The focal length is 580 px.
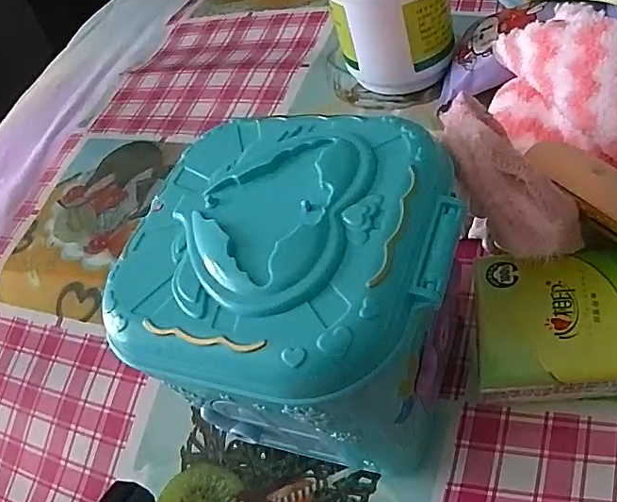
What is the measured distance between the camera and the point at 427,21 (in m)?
0.256

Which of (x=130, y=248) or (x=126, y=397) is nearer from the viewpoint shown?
(x=130, y=248)

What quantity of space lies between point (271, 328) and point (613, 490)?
0.117 meters

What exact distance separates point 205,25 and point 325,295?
0.335 meters

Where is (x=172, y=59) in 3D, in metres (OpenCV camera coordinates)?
(-0.096, -0.132, 0.378)

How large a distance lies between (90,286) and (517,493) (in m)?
0.204

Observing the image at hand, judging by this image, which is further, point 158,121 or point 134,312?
point 158,121

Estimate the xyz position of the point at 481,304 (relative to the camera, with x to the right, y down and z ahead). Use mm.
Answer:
(55, 16, 176)

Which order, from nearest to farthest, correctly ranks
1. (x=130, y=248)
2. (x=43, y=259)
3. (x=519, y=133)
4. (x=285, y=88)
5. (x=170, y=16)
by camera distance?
(x=130, y=248) < (x=519, y=133) < (x=43, y=259) < (x=285, y=88) < (x=170, y=16)

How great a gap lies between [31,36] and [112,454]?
710mm

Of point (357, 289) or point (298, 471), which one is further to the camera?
point (298, 471)

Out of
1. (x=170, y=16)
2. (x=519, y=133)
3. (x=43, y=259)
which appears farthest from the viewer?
(x=170, y=16)

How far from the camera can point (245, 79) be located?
1.093 feet

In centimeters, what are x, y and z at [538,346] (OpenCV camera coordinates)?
(6.8, 2.8, 16.2)

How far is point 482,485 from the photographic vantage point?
162 millimetres

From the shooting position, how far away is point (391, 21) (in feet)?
0.830

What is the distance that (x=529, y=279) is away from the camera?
0.574 ft

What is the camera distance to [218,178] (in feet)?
0.484

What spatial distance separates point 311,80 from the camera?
12.58 inches

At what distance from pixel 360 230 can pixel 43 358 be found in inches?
7.40

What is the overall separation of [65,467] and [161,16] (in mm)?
352

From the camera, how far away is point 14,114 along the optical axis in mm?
412

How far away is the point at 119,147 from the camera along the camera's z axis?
324 millimetres
